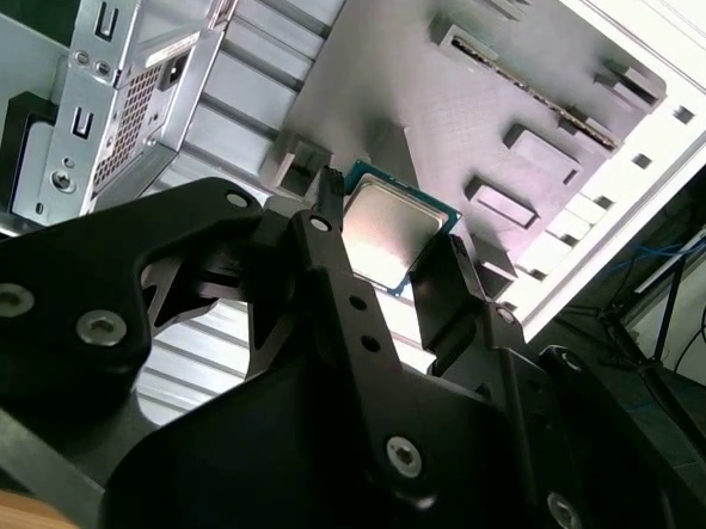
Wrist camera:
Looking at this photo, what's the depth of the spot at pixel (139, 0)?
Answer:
roughly 14.5 centimetres
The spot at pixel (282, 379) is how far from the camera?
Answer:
roughly 7.6 centimetres
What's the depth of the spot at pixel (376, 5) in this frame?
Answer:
roughly 29.2 centimetres
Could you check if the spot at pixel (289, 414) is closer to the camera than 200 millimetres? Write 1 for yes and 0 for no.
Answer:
1
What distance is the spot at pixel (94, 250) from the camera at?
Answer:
roughly 7.7 centimetres
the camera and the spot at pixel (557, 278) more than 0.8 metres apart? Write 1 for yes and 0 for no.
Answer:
0
